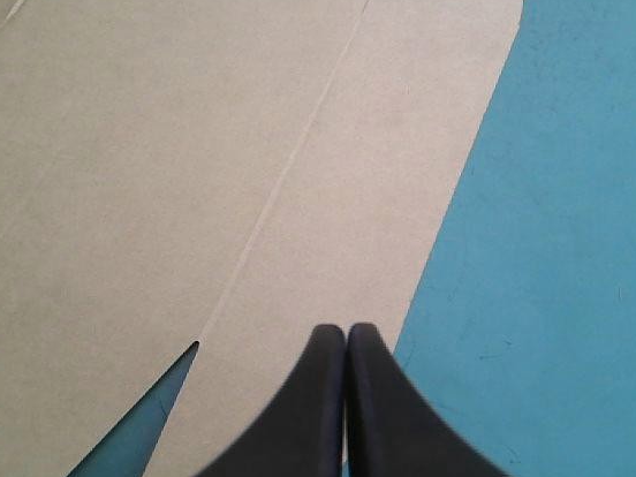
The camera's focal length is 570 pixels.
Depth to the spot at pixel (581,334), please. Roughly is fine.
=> 0.34m.
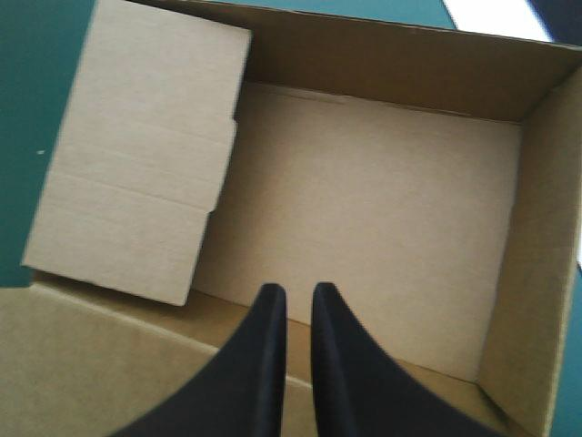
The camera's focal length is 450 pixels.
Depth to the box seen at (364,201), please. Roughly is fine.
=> 0.34m.
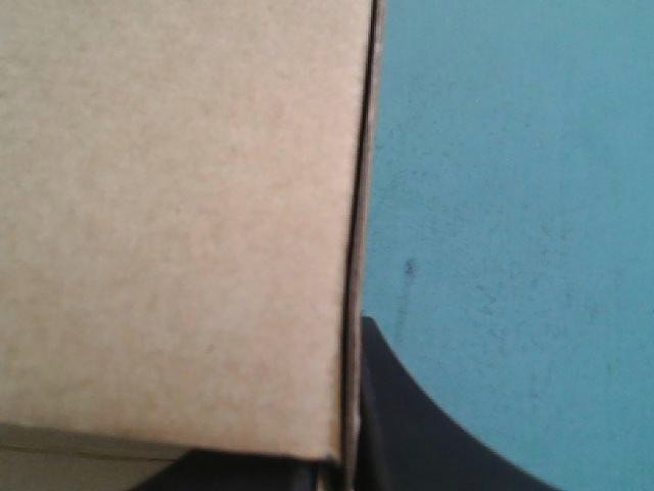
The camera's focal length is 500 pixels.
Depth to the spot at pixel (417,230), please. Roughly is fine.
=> 0.29m.
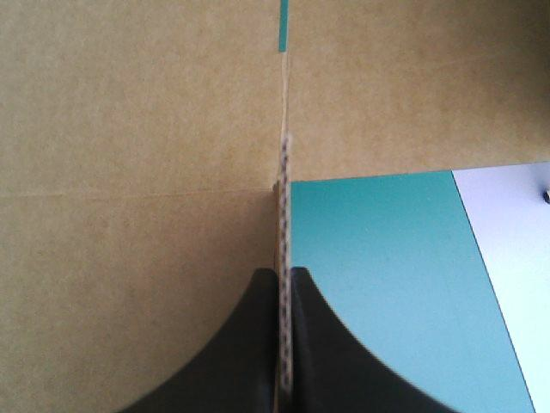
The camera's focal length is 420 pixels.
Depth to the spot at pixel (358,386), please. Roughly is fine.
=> 0.07m.
